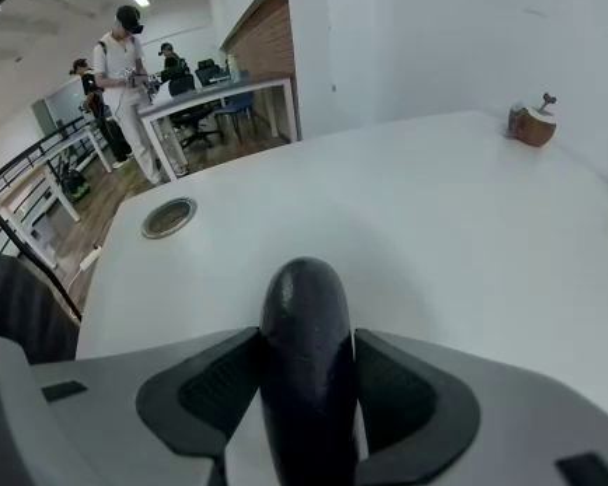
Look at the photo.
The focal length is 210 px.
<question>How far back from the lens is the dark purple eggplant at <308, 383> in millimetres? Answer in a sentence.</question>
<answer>The dark purple eggplant at <308, 383> lies at roughly 88 mm from the camera.</answer>
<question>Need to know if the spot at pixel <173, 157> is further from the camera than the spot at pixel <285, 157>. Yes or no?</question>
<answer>yes</answer>
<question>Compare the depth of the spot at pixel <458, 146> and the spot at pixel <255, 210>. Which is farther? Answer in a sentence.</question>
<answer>Between the spot at pixel <458, 146> and the spot at pixel <255, 210>, the object deeper in the scene is the spot at pixel <458, 146>.</answer>
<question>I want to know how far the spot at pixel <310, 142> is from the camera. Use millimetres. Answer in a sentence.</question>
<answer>The spot at pixel <310, 142> lies at roughly 308 mm from the camera.</answer>
